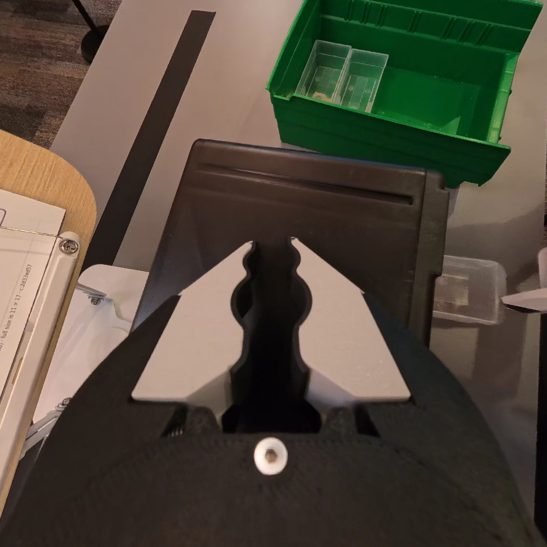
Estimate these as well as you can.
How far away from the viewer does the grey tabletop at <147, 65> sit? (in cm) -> 47.0
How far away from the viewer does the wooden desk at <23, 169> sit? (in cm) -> 20.6
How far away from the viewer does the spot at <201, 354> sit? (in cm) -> 7.3
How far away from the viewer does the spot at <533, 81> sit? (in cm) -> 41.1
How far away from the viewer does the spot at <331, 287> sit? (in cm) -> 9.8
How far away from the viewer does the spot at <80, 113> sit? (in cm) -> 45.7
